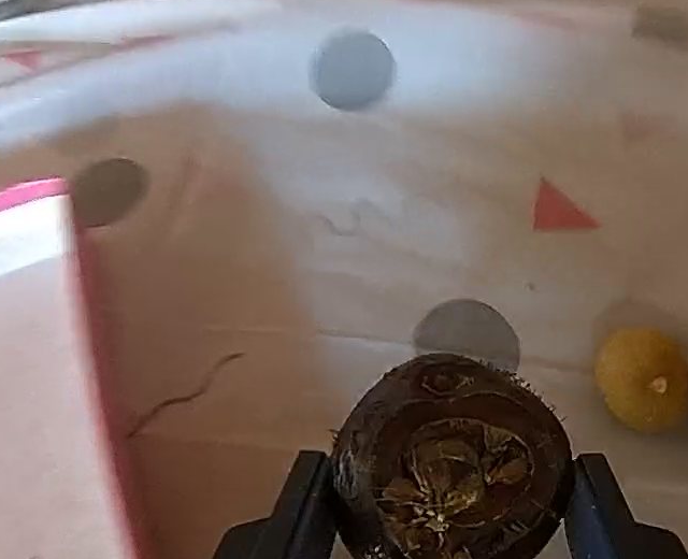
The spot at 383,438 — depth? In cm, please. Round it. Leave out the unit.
11
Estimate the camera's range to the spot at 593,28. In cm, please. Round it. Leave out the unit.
24
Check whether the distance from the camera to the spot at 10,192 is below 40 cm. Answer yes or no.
Yes.
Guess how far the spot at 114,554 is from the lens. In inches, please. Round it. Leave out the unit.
6
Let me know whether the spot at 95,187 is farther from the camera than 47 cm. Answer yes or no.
No.
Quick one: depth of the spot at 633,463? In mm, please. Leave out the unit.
164
